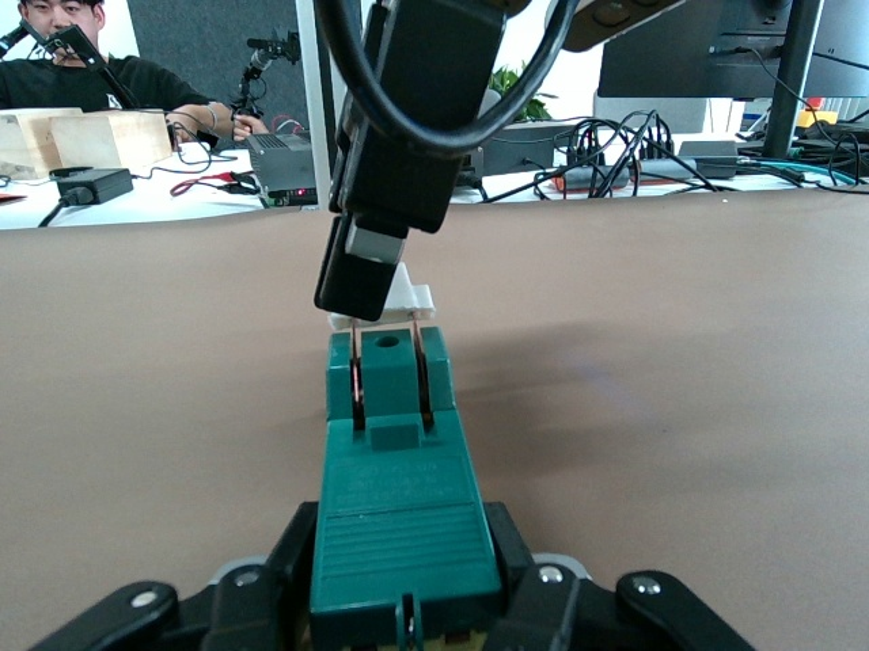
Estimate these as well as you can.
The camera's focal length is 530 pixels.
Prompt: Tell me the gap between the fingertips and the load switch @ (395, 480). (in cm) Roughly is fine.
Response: 3

